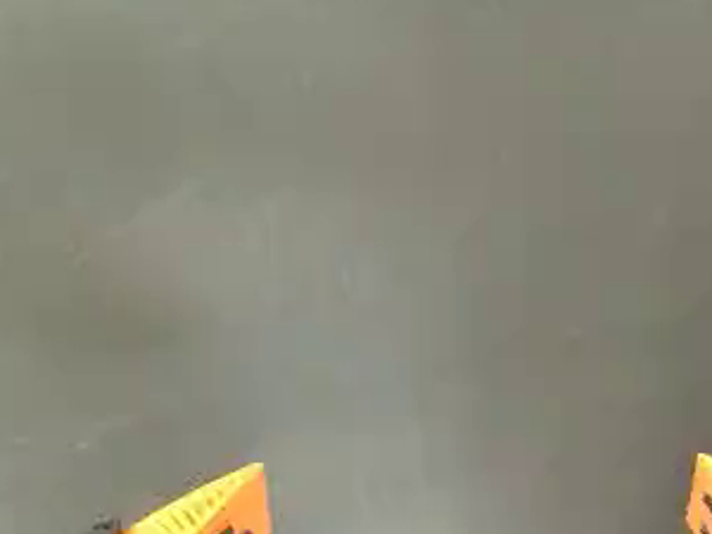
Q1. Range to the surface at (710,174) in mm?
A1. 265 mm

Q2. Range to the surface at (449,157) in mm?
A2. 217 mm

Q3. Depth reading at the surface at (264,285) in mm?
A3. 218 mm

